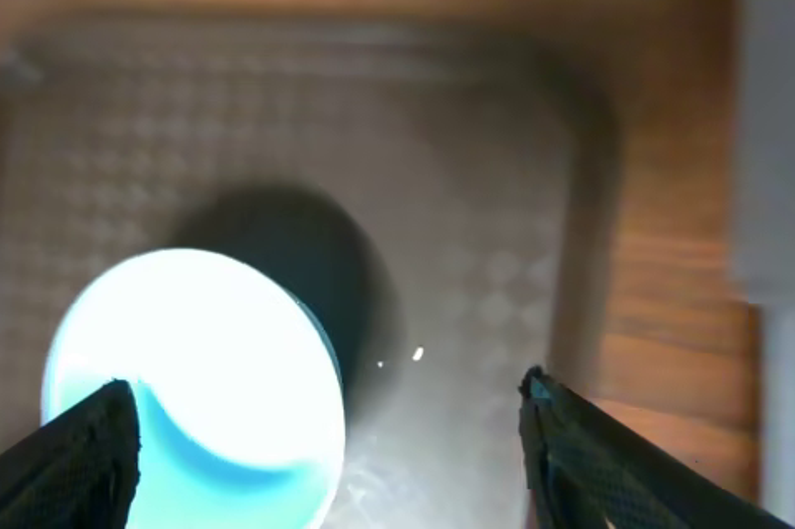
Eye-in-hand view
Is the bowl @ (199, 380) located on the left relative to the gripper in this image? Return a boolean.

True

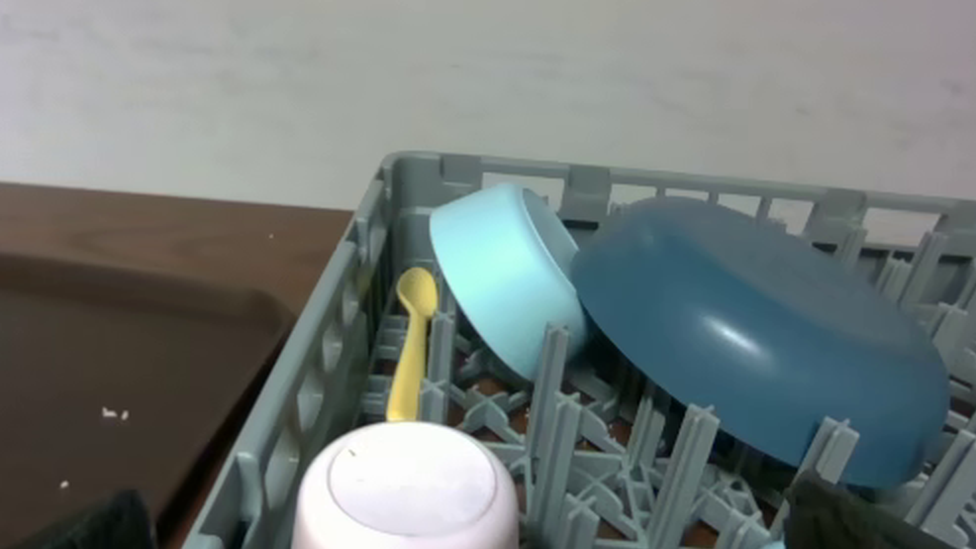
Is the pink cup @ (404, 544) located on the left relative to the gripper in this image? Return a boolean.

True

